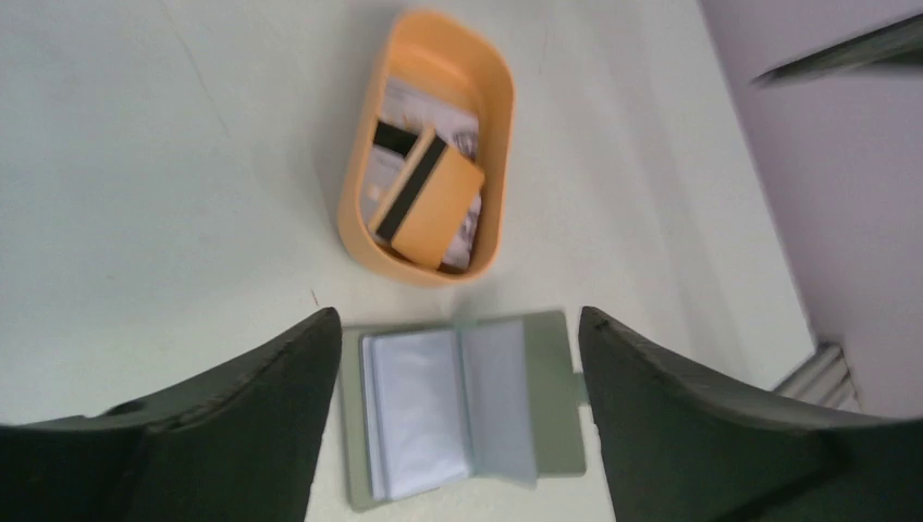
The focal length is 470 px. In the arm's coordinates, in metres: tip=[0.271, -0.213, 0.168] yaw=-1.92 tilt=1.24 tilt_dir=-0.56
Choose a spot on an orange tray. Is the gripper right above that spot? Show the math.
Orange tray: at (437, 54)
Where the gripper would land: (322, 360)
Gap right in the picture: about 0.063 m
Gap up in the picture: about 0.234 m
Picture right, in the arm's axes = (cos(yaw), sin(yaw)) = (cos(-1.92), sin(-1.92)) = (-0.342, -0.940)
Picture up, in the arm's axes = (-sin(yaw), cos(yaw)) = (0.940, -0.342)
Move = gap right * picture right + gap up * picture up = 0.063 * (-0.342, -0.940) + 0.234 * (0.940, -0.342) = (0.198, -0.139) m
Goal = tip + move = (0.271, -0.213) + (0.198, -0.139) = (0.469, -0.352) m
Length of the move = sqrt(0.198^2 + (-0.139)^2) = 0.242 m
Lined up (within 0.02 m)? 0.242 >= 0.02, so no
